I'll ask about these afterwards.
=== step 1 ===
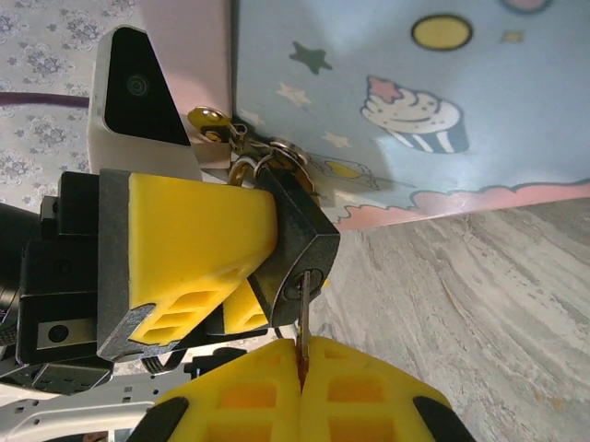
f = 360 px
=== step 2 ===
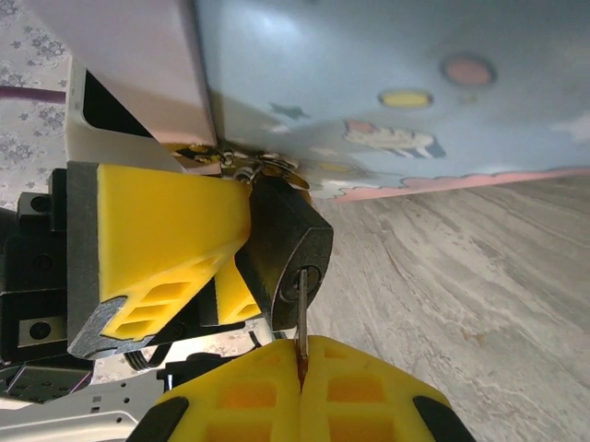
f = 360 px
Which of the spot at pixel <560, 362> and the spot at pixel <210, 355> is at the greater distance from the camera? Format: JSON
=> {"estimate": "spot at pixel <210, 355>"}
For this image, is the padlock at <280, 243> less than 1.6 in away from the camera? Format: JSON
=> {"estimate": false}
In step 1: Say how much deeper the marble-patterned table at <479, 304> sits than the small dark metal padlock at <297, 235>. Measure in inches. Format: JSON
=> {"estimate_in": 2.5}
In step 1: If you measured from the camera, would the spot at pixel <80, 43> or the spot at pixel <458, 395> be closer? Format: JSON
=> {"estimate": "spot at pixel <458, 395>"}
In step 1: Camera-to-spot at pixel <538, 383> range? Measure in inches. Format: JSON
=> {"estimate_in": 4.9}
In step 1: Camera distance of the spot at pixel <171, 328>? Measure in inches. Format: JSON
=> {"estimate_in": 4.2}
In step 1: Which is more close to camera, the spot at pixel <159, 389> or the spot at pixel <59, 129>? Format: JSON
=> {"estimate": "spot at pixel <159, 389>"}
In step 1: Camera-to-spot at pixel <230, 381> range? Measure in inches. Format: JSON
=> {"estimate_in": 2.8}
